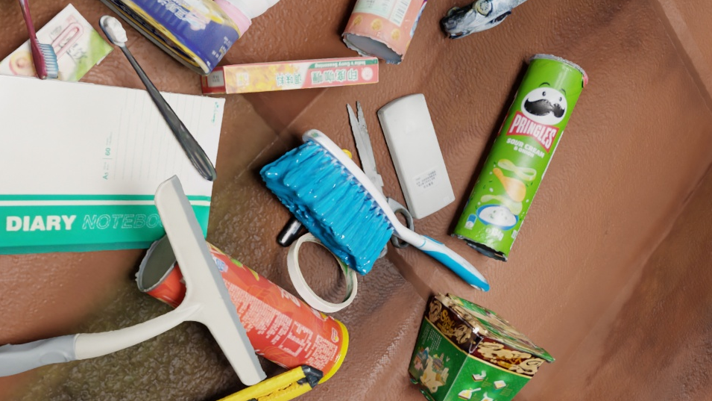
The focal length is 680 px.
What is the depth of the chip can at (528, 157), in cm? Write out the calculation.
Edge pixels: (563, 58), (477, 250)
Real size parallel to the image plane ≈ 24.4 cm
Apparent size = sqrt((563 - 477)^2 + (250 - 58)^2) = 210 px
Distance = focal length * real size / apparent size = 680 * 24.4 / 210 = 79.0 cm
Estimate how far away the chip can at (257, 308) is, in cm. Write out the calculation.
Edge pixels: (146, 252), (343, 359)
Real size parallel to the image plane ≈ 21.8 cm
Apparent size = sqrt((343 - 146)^2 + (359 - 252)^2) = 224 px
Distance = focal length * real size / apparent size = 680 * 21.8 / 224 = 66.2 cm
